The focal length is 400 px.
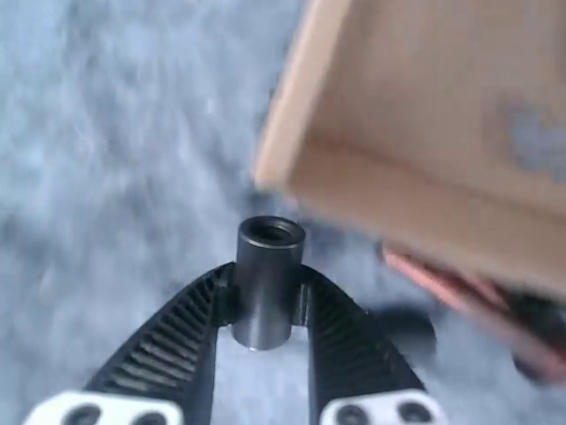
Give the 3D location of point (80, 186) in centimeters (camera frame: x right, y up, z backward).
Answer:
(-6.7, 0.8, -12.6)

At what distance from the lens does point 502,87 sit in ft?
0.352

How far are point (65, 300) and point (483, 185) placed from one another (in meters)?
0.148

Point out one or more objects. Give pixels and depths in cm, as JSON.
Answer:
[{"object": "cardboard box", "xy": [416, 150], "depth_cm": 11.5}, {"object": "dark hollow sleeve", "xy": [266, 279], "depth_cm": 11.0}]

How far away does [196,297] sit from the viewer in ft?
0.351

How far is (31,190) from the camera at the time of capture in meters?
0.127

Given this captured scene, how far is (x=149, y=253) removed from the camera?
5.37 inches

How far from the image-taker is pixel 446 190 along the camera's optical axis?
113 millimetres

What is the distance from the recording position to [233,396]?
0.547 ft

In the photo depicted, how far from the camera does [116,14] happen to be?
10.4cm

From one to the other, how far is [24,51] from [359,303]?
129 mm

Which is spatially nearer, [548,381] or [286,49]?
[286,49]

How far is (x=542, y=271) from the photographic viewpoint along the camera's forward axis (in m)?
0.091

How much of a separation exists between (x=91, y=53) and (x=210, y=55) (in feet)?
0.106

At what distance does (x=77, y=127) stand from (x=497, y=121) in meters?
0.120

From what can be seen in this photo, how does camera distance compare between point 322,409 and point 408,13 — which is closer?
point 322,409

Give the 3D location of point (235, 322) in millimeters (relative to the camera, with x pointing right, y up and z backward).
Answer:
(-16, -32, -117)

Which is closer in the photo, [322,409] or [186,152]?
[322,409]
